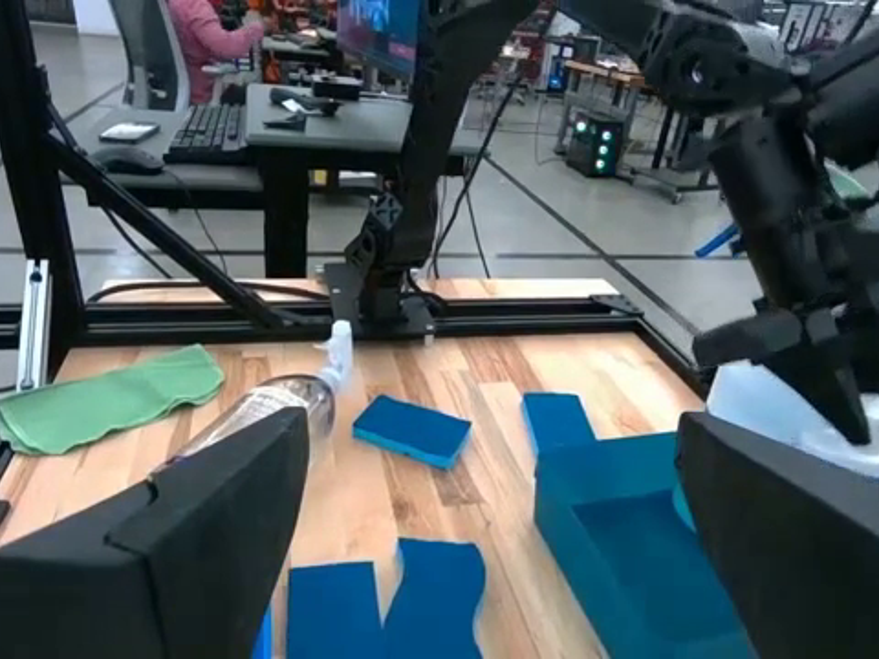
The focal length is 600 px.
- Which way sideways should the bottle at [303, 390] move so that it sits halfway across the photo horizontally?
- Right.
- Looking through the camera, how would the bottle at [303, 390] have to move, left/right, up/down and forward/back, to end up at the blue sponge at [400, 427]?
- Right by 3.3 in, down by 1.7 in and forward by 2.4 in.
